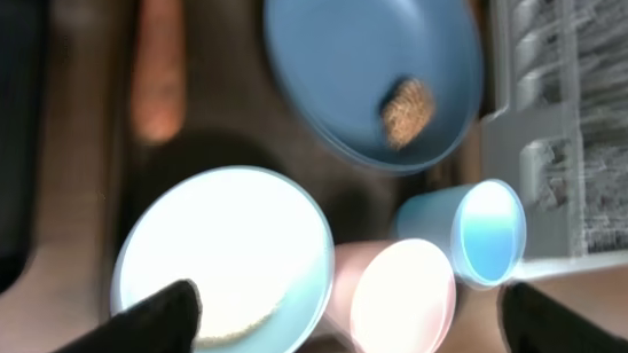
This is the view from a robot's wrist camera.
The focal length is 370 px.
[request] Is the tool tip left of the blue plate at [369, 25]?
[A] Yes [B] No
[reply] A
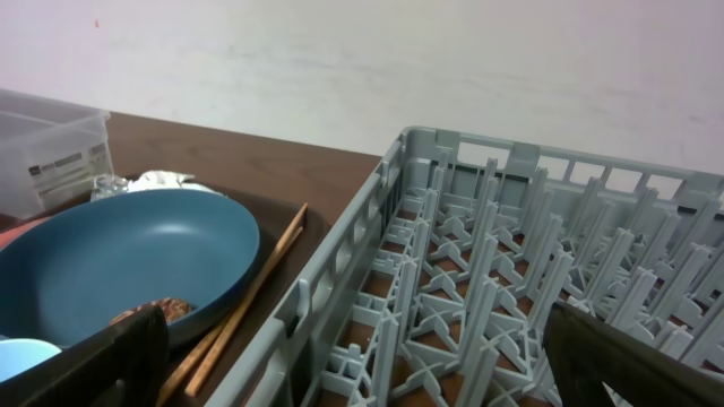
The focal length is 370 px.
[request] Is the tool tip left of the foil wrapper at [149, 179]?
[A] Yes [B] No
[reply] B
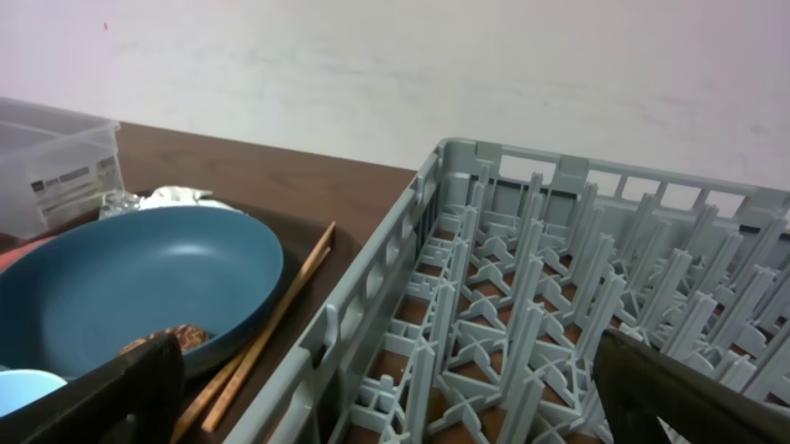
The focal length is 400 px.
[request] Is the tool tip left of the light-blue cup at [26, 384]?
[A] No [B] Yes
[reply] A
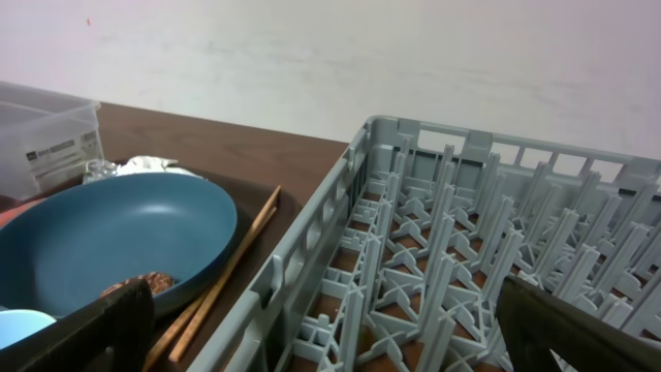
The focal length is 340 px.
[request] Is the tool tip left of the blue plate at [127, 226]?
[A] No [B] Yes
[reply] A
